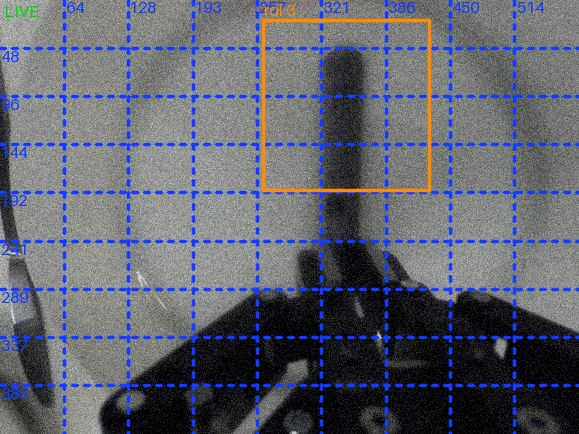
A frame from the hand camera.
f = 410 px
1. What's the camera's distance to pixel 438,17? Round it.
6 in
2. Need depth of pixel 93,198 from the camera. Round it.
7 in
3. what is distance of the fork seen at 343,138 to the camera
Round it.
7 in
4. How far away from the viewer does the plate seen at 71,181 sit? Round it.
7 in
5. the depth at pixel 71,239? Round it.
7 in
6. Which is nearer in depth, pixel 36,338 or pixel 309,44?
pixel 309,44
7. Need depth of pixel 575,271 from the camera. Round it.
7 in
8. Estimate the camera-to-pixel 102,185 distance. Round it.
7 in
